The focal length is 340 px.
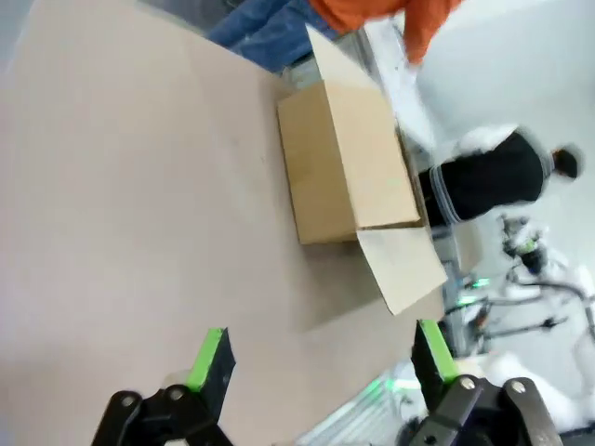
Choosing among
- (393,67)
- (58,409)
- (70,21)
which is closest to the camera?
(58,409)

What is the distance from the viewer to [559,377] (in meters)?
2.064

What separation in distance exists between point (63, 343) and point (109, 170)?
0.173m

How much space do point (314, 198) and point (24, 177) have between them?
381 mm

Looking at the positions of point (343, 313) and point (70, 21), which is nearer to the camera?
point (70, 21)

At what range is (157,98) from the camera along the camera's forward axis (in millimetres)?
363

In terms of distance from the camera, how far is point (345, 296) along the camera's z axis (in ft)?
1.936

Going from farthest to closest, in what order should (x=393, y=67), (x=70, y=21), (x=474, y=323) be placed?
(x=474, y=323) → (x=393, y=67) → (x=70, y=21)

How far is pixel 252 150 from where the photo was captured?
480mm

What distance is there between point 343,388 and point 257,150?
1.348ft

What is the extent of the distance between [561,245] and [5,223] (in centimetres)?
301.9

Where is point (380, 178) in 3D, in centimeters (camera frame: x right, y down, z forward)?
(12.6, -7.5, 49.9)

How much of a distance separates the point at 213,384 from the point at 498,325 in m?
2.873

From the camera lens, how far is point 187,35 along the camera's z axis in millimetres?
420

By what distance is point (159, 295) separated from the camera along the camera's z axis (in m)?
0.319

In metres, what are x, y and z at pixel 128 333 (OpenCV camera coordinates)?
(-0.160, 0.100, 0.283)

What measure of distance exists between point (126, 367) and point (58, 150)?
21.6 centimetres

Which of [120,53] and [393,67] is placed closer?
[120,53]

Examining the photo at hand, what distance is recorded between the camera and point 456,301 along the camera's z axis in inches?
71.19

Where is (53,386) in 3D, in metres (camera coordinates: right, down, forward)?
(-0.209, 0.135, 0.212)

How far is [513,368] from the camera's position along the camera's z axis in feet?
2.345

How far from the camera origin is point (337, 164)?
47.4 centimetres

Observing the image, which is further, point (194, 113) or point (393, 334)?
point (393, 334)
